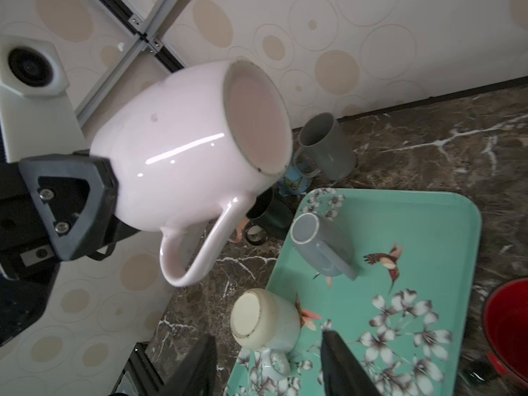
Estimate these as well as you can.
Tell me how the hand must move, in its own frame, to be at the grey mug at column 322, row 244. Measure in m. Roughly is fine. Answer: Shift 0.08m to the right, 0.11m down and 0.24m forward.
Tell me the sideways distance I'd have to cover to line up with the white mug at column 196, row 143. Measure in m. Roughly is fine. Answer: Around 0.03m to the left.
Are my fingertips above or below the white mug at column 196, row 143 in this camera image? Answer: In the camera image, the fingertips are below the white mug at column 196, row 143.
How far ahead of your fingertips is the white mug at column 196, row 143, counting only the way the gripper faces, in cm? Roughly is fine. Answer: About 4cm, forward only.
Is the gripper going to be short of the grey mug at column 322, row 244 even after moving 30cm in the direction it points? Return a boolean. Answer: False
